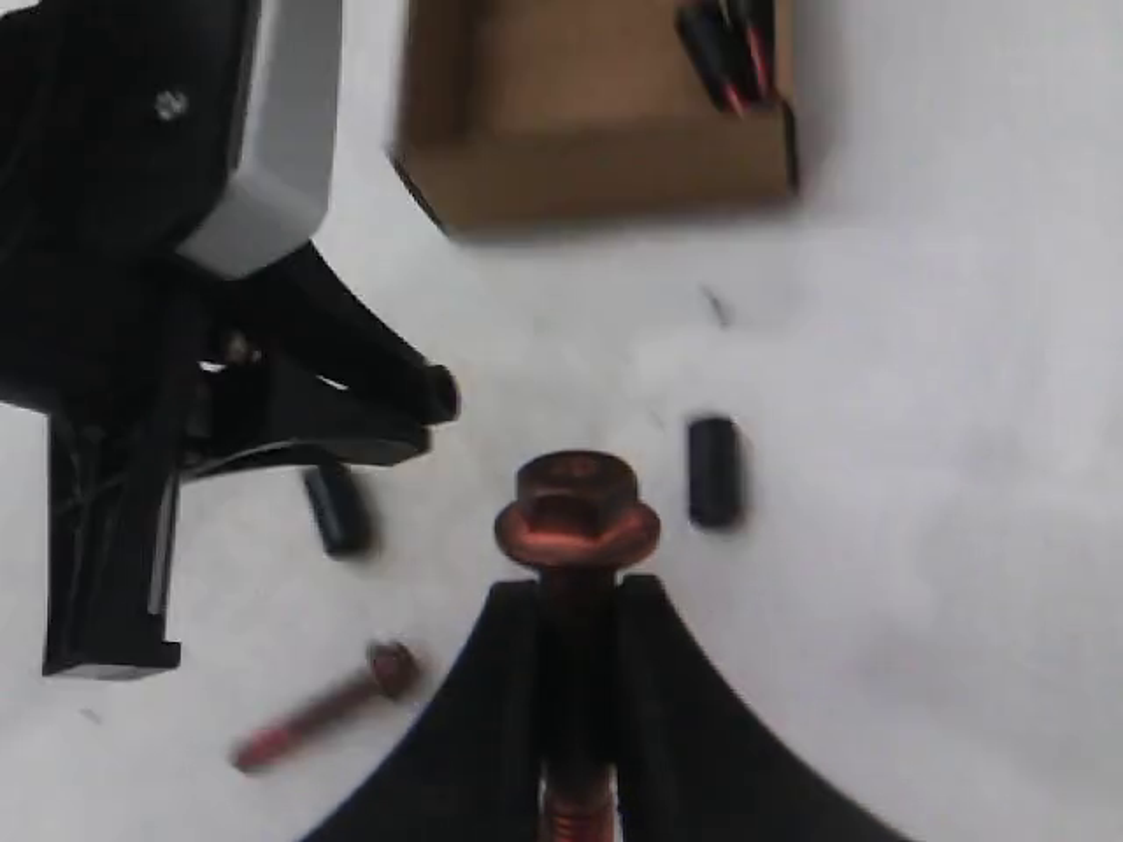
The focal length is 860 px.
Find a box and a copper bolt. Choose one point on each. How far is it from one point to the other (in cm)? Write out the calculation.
Box: at (551, 109), depth ≈ 30.7 cm
Copper bolt: at (388, 676), depth ≈ 25.9 cm
Offset in the image plane ≈ 19.2 cm
Depth offset = 30.7 - 25.9 = 4.8 cm
Distance = √(offset in the image plane² + depth offset²) = √(19.2² + 4.8²) = 19.8 cm
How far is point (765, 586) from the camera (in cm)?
24.6
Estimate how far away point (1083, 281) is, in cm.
24.9
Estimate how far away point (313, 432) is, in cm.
18.2
